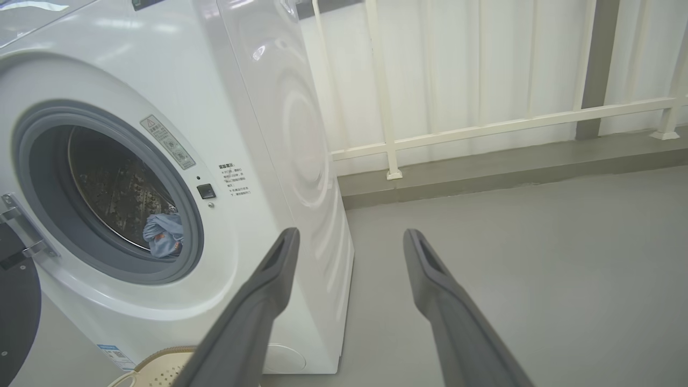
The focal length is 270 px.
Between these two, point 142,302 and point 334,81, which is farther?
point 334,81

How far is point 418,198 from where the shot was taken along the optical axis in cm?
120.7

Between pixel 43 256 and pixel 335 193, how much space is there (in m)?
0.645

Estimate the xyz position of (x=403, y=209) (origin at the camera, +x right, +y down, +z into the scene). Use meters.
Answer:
(0.272, -0.022, 1.168)

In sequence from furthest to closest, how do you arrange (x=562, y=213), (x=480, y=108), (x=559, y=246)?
(x=480, y=108)
(x=562, y=213)
(x=559, y=246)

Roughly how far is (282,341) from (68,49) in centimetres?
54.0

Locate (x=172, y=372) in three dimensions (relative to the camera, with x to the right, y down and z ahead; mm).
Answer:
(-371, 348, 569)

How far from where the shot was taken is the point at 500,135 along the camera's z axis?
1.274 metres

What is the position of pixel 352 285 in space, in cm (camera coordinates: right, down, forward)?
(3.2, 22.3, 82.2)

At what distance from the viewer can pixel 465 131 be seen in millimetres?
1189

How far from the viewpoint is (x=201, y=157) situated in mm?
343

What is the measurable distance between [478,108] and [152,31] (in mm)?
1261

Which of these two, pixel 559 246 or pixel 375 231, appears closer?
pixel 559 246

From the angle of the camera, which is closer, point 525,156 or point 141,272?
point 141,272

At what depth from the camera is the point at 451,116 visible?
1.234m

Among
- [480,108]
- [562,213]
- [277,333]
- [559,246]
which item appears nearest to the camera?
[277,333]

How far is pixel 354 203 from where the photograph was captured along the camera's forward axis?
1.265 m

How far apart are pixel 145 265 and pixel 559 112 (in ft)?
5.140

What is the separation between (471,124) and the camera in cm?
123.4

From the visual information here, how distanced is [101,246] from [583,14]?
65.98 inches

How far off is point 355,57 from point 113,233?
1.122 m

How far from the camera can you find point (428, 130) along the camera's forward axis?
128.2cm

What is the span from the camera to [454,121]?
4.076ft
